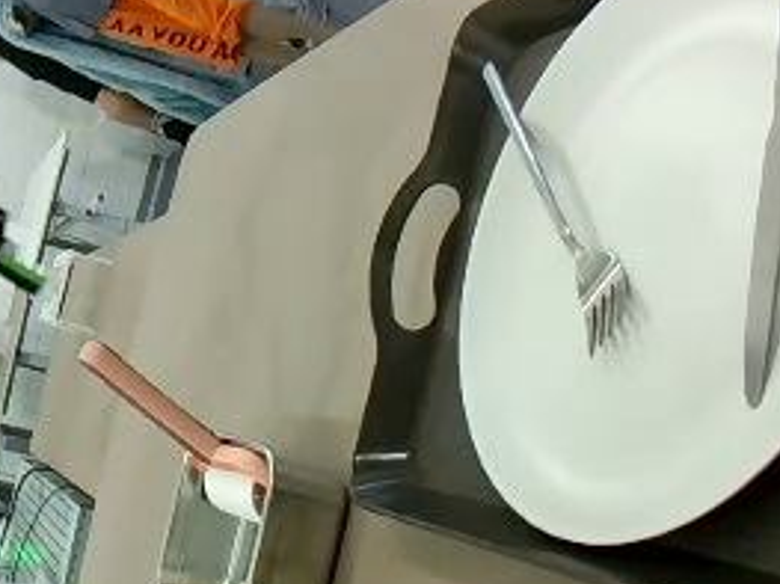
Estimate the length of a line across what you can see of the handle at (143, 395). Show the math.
True size: about 11.0 cm
Edge pixels: (83, 346), (216, 455)
Size in pixels = sqrt((216 - 83)^2 + (455 - 346)^2) = 172 px
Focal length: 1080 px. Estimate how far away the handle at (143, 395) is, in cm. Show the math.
Depth = focal length * true size / size in pixels = 1080 * 11.0 / 172 = 69.1 cm
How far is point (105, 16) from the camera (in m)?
3.092
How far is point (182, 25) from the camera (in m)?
3.138
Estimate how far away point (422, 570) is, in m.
0.551
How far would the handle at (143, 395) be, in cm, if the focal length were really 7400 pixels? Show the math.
Depth = focal length * true size / size in pixels = 7400 * 11.0 / 172 = 473.3 cm
